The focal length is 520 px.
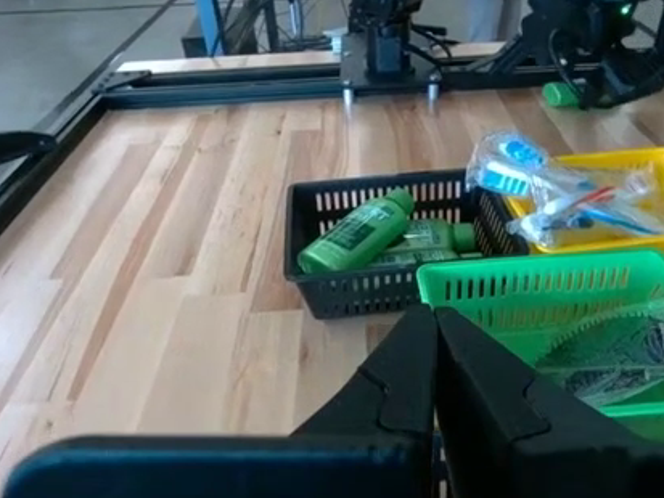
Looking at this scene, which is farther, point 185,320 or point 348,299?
point 185,320

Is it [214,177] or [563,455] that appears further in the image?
[214,177]

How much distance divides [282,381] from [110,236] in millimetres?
234

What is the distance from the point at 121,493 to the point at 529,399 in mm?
49

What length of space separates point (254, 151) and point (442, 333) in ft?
1.684

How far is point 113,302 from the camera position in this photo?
16.00 inches

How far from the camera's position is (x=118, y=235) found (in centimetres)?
47.5

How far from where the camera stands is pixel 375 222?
1.191 ft

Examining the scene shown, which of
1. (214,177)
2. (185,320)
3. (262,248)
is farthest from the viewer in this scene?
(214,177)

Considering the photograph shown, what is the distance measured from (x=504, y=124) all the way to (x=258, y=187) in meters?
0.286

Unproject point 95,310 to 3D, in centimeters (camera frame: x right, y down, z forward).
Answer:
(-17.2, 4.6, 40.0)

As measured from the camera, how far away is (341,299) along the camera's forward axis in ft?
1.152

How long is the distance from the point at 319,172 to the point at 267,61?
33.8 centimetres

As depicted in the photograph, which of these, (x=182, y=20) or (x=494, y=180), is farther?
(x=182, y=20)

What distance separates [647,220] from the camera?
351 mm

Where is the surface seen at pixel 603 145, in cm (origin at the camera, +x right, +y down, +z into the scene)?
(28.7, -11.0, 52.4)

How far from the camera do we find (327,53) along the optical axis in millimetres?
787

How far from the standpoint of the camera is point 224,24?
175.9 centimetres

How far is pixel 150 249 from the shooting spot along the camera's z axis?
1.488 ft

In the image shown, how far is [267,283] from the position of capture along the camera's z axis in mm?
405

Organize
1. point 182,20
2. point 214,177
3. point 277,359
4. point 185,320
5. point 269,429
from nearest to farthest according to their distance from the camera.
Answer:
point 269,429
point 277,359
point 185,320
point 214,177
point 182,20

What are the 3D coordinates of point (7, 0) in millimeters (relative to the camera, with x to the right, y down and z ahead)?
(-2958, -2275, 5054)

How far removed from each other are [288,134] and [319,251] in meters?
0.294
